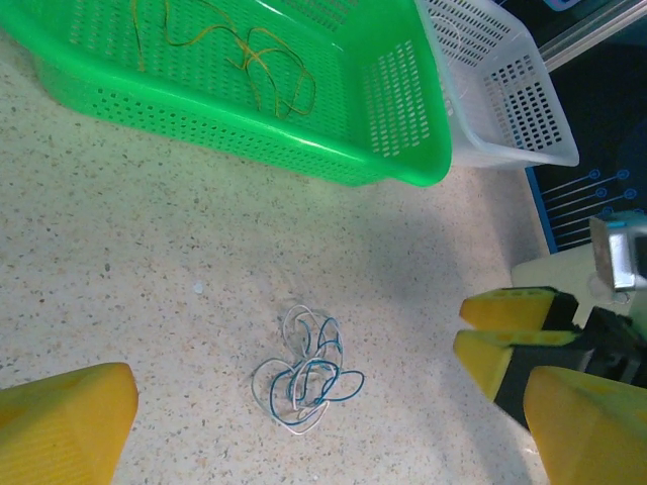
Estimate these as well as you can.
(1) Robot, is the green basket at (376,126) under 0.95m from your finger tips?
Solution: Yes
